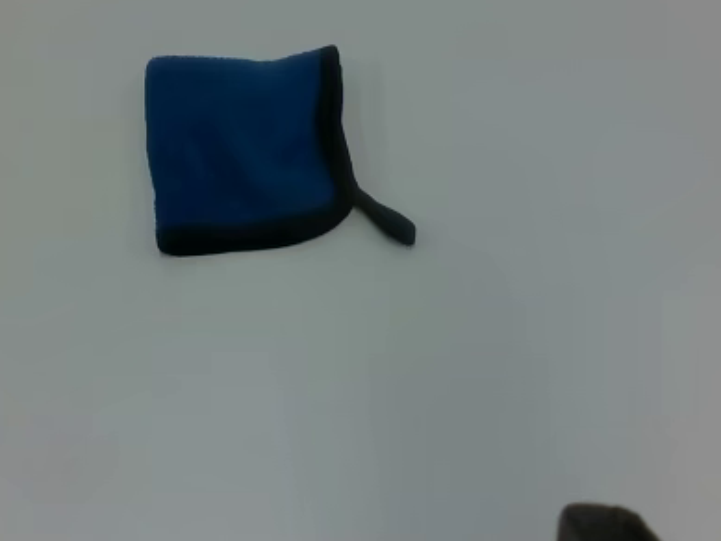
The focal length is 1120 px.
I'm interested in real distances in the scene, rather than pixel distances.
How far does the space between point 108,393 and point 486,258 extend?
19.4 centimetres

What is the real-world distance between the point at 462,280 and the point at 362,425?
9.1 centimetres

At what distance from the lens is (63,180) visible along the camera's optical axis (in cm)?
58.2

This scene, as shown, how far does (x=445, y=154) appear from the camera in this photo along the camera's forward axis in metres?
0.593

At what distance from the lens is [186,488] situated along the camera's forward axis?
0.493m

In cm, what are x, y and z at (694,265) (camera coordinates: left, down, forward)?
(-15.8, -0.2, 55.9)

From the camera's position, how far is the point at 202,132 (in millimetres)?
586

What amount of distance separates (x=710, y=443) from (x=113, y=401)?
10.47 inches

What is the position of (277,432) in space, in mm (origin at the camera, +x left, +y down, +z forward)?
(38, 74, 508)

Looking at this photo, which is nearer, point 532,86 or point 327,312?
point 327,312

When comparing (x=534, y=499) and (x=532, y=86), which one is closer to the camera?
(x=534, y=499)

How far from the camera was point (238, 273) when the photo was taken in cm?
55.2

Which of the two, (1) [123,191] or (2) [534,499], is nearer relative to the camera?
(2) [534,499]

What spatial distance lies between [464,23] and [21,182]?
0.854ft

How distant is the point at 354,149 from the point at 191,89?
94mm

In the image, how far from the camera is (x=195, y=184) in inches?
22.47

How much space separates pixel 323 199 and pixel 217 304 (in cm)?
7.7

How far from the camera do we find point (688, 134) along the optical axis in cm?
60.2

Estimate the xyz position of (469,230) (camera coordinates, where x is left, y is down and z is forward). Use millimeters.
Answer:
(-54, -20, 568)

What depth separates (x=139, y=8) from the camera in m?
0.647

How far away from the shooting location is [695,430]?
20.19 inches
